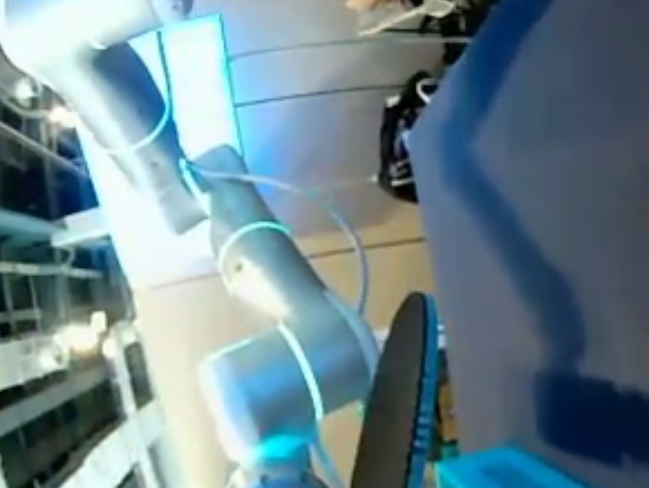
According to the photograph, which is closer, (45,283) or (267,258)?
(267,258)

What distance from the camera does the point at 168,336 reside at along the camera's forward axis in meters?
2.371

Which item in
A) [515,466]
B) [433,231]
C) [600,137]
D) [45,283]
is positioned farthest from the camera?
[45,283]

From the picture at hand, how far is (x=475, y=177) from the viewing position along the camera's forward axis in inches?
29.62

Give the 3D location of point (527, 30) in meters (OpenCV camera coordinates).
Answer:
(0.238, -0.278, 0.509)

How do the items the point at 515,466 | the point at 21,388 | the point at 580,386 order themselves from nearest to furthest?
the point at 580,386
the point at 515,466
the point at 21,388

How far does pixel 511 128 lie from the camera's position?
0.601m

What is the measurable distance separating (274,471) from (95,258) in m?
6.962

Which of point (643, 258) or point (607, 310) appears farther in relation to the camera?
point (607, 310)

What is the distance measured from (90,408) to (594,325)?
7.235 m

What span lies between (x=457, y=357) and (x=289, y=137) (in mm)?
1547

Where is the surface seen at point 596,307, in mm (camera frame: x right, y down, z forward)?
(297, 58, 455)

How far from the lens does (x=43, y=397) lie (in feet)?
17.071

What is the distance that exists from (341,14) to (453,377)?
1792mm

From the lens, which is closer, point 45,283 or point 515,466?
point 515,466

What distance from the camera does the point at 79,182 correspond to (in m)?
6.212

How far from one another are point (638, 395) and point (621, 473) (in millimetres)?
104

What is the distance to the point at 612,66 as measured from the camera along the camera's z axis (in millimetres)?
373

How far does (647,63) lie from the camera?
32.4cm

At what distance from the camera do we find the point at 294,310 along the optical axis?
1.497ft

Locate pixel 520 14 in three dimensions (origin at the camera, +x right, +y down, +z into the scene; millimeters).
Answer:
(233, -302, 513)

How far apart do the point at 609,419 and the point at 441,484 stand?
32.7cm

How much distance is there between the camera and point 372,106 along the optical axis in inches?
88.63
